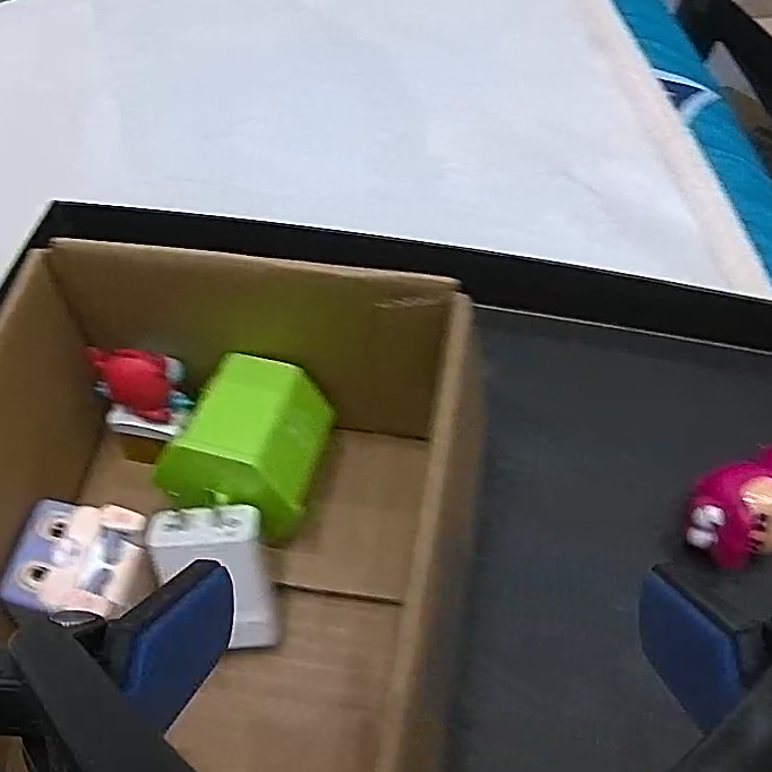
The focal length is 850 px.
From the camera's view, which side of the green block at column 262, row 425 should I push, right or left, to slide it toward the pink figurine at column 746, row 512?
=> left
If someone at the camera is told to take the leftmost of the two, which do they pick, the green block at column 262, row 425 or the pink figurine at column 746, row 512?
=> the green block
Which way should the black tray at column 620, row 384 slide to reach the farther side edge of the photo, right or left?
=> left
